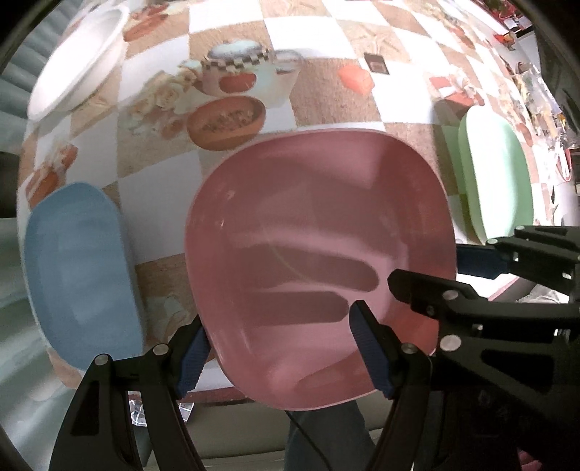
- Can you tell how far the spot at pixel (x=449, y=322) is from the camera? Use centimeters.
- 6.6 cm
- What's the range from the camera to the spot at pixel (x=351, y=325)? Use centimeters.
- 11.0 cm
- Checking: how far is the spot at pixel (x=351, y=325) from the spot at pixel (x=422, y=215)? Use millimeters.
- 78 mm
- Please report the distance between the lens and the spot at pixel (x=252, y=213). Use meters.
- 0.119 m
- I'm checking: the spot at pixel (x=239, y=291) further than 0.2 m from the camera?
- nope
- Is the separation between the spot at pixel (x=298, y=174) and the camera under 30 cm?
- yep
